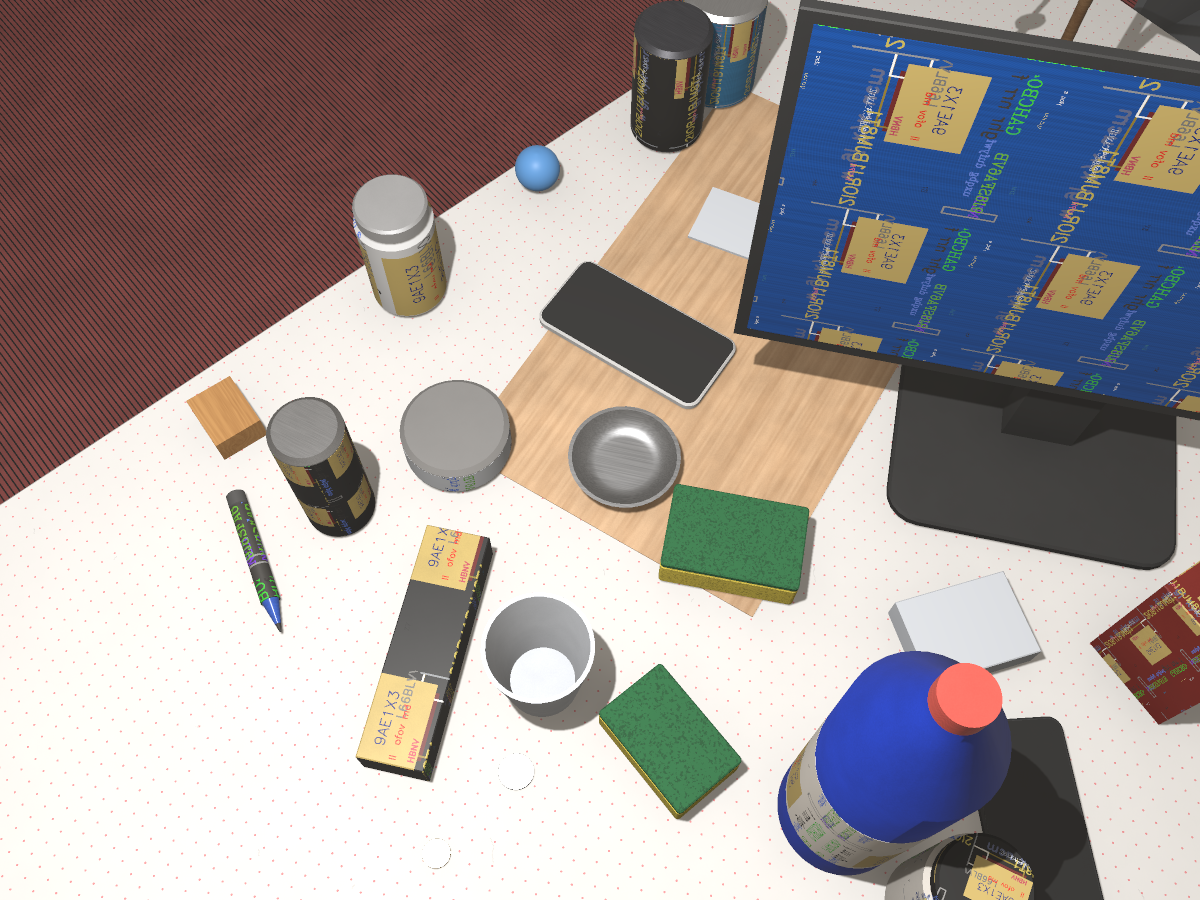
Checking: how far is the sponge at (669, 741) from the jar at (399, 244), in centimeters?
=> 42.2
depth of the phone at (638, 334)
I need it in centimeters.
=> 97.3
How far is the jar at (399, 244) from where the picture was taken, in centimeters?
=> 90.1
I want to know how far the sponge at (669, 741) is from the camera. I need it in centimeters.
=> 80.5
